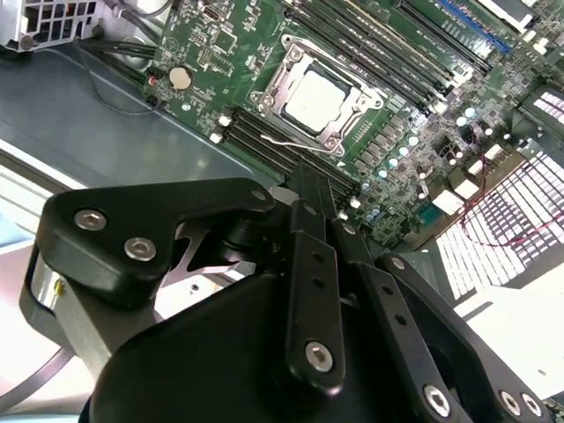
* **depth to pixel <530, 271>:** 21cm
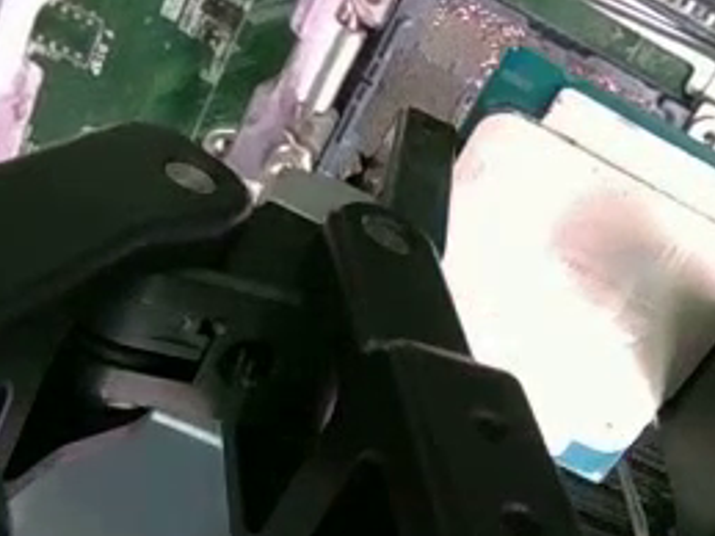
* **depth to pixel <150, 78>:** 22cm
